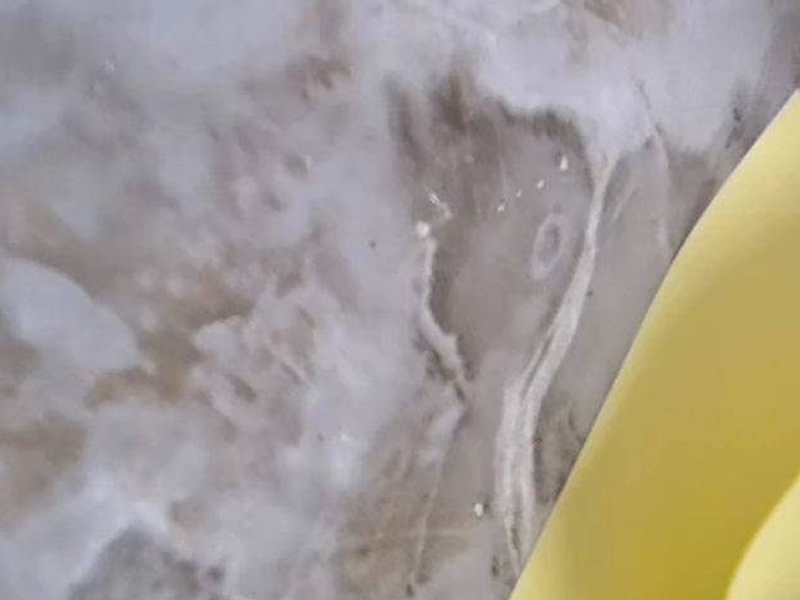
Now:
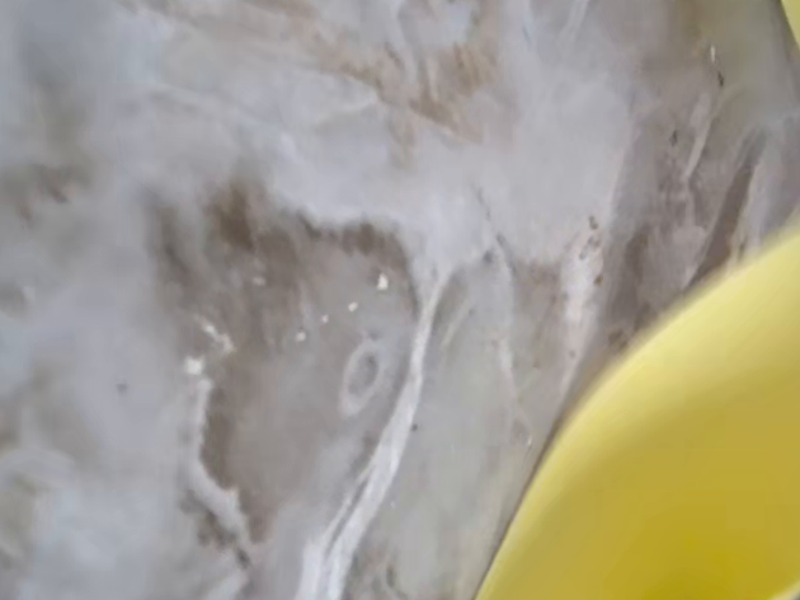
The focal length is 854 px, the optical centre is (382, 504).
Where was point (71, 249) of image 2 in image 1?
[336, 127]
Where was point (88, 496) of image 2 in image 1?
[350, 331]
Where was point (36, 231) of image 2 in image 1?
[312, 112]
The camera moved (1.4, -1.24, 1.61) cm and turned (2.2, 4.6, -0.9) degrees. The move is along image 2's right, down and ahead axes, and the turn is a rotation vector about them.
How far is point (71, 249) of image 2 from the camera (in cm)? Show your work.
Same point in image 1: (336, 127)
Lens distortion: small, but non-square pixels can throw off triangulation
Depth by eye ~ 6.8 cm
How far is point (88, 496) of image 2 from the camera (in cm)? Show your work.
Same point in image 1: (350, 331)
Lens distortion: small, but non-square pixels can throw off triangulation
Depth by eye ~ 6.9 cm
